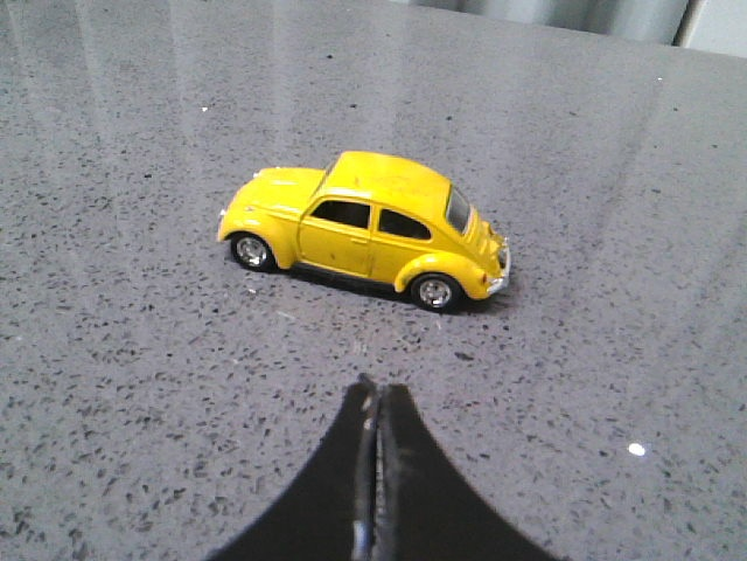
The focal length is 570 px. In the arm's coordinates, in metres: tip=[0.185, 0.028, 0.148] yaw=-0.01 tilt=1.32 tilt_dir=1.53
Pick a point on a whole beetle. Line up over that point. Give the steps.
Whole beetle: at (368, 229)
Going straight down, the gripper lands at: (366, 534)
Error right in the image ≈ -0.001 m
Error up in the image ≈ 0.093 m
Image right, in the arm's axes = (cos(yaw), sin(yaw)) = (cos(-0.01), sin(-0.01)) = (1.000, -0.010)
Image up, in the arm's axes = (-sin(yaw), cos(yaw)) = (0.010, 1.000)
Move = error right * image right + error up * image up = -0.001 * (1.000, -0.010) + 0.093 * (0.010, 1.000) = (0.000, 0.093) m
New position = tip + move = (0.185, 0.028) + (0.000, 0.093) = (0.185, 0.121) m
Length of the move = sqrt(0.000^2 + 0.093^2) = 0.093 m
Lined up already (within 0.02 m)? 0.093 >= 0.02, so no
